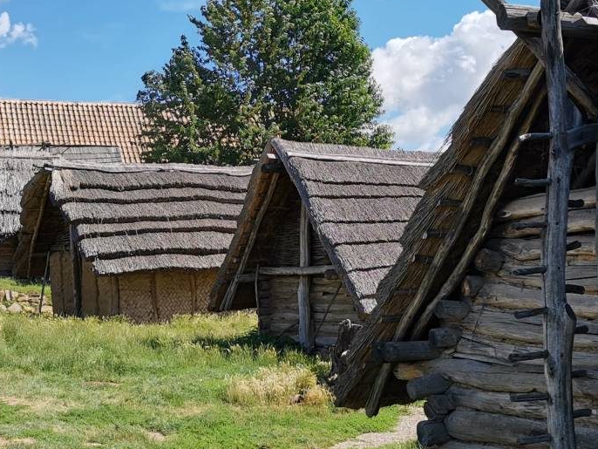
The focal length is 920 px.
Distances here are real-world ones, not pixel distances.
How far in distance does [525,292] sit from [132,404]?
279 inches

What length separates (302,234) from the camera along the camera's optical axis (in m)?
16.9

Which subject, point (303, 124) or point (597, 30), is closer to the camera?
point (597, 30)

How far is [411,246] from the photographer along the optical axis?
719 cm

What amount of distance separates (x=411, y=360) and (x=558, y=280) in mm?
2054

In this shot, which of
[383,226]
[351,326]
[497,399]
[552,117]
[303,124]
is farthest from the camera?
[303,124]

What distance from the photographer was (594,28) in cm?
600

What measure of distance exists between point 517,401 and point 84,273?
16991 mm

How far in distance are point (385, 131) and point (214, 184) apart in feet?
40.6

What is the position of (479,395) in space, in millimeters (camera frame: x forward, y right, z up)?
(7360, 1469, -1392)

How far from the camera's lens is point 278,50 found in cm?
3308

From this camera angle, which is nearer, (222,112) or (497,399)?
(497,399)

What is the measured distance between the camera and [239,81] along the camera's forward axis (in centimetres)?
3314

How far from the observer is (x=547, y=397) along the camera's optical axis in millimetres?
6235

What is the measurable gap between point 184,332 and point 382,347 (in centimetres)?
1044

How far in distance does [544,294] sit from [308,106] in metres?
26.8

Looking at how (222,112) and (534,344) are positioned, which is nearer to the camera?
(534,344)

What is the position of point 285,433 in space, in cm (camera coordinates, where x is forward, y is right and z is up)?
(1101, -16, -255)

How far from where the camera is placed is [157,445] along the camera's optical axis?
33.7 feet

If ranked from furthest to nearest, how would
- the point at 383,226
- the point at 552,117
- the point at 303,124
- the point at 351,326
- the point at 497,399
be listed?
the point at 303,124, the point at 383,226, the point at 351,326, the point at 497,399, the point at 552,117

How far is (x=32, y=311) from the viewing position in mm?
23867

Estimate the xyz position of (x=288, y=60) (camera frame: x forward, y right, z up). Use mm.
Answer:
(33233, -371, 5757)

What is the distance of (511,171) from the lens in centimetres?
698
